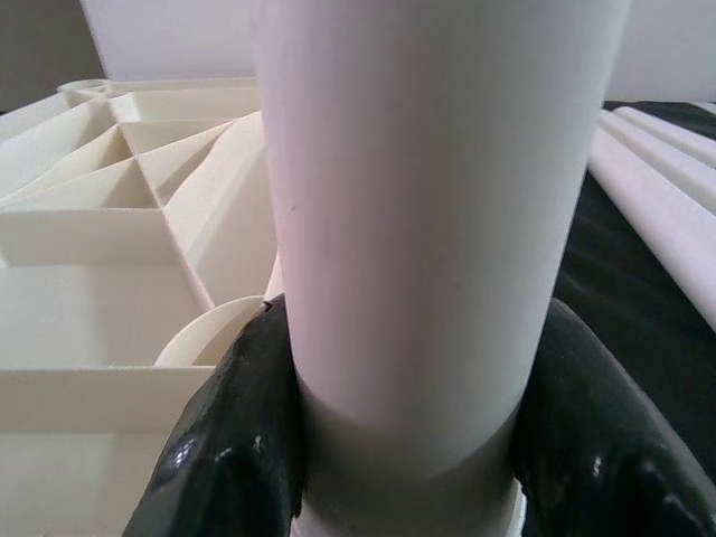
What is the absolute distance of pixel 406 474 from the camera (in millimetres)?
62

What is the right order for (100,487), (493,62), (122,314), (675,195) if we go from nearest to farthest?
(493,62)
(100,487)
(122,314)
(675,195)

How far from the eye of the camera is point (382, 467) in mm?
62

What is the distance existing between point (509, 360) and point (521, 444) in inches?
0.63

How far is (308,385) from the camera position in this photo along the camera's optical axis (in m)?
0.064

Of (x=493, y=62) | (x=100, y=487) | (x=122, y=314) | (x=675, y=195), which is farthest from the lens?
(x=675, y=195)

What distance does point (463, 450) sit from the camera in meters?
0.061

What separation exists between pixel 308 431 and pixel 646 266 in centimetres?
25.4

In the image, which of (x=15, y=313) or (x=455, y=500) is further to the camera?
(x=15, y=313)

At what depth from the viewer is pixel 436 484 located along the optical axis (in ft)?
0.207

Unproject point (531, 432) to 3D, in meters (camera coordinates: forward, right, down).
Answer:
(0.063, 0.024, 0.024)

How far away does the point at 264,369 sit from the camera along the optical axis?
0.207ft

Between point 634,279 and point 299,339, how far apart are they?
24.4cm

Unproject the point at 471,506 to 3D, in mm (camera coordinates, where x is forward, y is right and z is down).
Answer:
(67, 17, 36)

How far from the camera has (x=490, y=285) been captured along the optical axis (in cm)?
5.2

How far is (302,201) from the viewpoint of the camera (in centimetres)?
5.4

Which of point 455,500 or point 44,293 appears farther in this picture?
point 44,293

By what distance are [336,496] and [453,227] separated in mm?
46

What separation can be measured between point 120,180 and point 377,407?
289mm

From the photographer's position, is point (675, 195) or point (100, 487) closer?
point (100, 487)

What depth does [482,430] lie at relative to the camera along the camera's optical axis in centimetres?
6.1

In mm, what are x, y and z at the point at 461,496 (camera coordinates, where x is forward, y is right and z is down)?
(65, 15, 34)

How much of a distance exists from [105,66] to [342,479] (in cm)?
65.2
